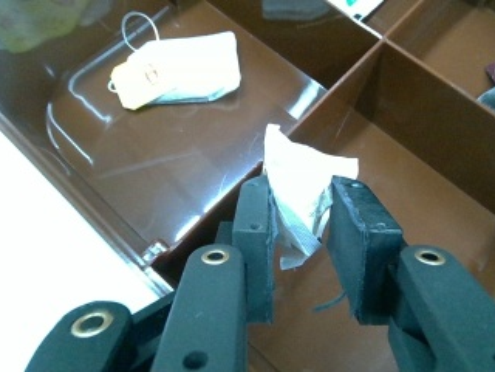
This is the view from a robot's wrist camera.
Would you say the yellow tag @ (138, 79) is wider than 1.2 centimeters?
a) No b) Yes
b
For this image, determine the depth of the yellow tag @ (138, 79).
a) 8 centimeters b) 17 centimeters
b
